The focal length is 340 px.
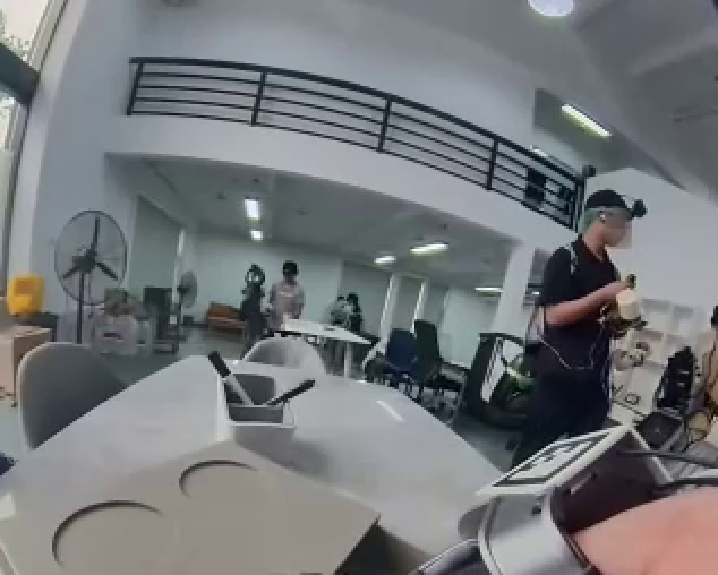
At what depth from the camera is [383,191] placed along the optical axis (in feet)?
13.125

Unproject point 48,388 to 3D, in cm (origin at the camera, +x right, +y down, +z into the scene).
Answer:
(-53.2, 13.8, 42.5)

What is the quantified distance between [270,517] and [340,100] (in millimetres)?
4547

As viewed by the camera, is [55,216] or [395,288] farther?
[395,288]

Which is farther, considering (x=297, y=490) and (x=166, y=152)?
(x=166, y=152)

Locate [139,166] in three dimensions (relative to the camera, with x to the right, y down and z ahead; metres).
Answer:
(-2.917, -1.887, 4.317)

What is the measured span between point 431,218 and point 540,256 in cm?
155.3

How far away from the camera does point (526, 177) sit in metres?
4.665

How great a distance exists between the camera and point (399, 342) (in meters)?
3.720

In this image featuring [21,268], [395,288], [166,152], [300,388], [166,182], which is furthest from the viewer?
[395,288]

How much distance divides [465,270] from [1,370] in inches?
246.40

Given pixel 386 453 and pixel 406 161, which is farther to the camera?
pixel 406 161

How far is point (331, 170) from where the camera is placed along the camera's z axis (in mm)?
3881

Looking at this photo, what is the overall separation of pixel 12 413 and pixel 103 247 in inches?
59.87

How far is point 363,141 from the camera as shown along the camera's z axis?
4.171 meters

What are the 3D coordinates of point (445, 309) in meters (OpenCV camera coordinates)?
(1.604, 0.362, 6.550)

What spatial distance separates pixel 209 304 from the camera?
5.598m

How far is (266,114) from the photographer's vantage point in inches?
155.11

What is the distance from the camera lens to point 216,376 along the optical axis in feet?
2.437

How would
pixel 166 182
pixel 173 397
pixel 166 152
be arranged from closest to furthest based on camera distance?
pixel 173 397 → pixel 166 152 → pixel 166 182

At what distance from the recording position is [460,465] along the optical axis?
51.2 centimetres

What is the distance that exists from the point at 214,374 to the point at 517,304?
440.7 centimetres

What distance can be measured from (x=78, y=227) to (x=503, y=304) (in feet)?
15.116
